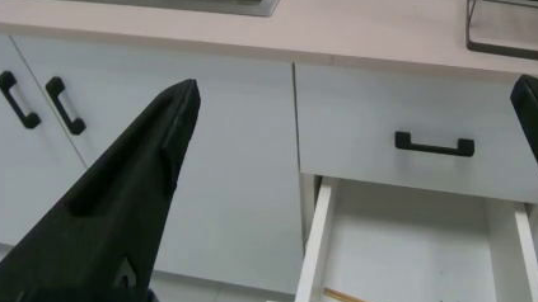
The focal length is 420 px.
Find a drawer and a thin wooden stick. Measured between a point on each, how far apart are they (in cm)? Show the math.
Drawer: at (425, 251), depth ≈ 73.2 cm
Thin wooden stick: at (335, 295), depth ≈ 67.3 cm
Gap in the image plane ≈ 16.6 cm
Depth gap = 73.2 - 67.3 = 5.9 cm
Straight-line distance = sqrt(gap in the image plane^2 + depth gap^2) = sqrt(16.6^2 + 5.9^2) = 17.6 cm
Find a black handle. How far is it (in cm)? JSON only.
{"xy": [4, 80], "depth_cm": 59.5}
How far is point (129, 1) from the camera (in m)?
0.556
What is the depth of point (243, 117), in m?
0.574
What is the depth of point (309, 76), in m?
0.508
